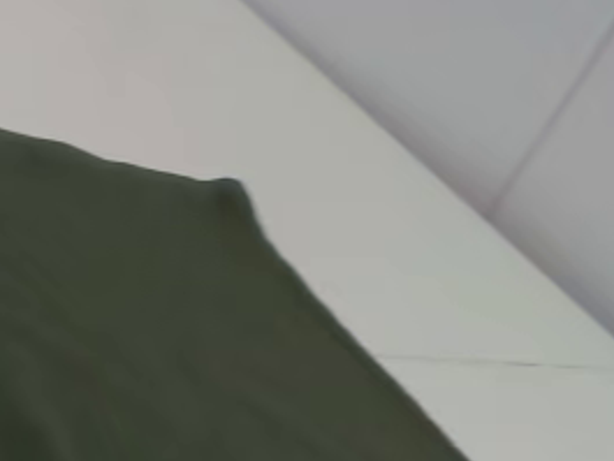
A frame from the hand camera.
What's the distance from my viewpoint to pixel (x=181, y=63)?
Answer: About 93.4 centimetres
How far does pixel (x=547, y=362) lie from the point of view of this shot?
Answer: About 82.2 centimetres
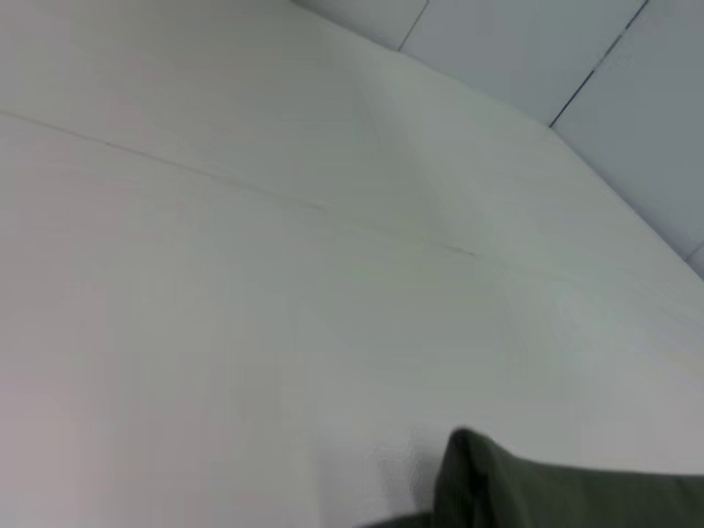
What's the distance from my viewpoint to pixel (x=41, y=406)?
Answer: About 26.1 centimetres
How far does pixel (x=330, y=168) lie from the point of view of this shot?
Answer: About 60.1 centimetres
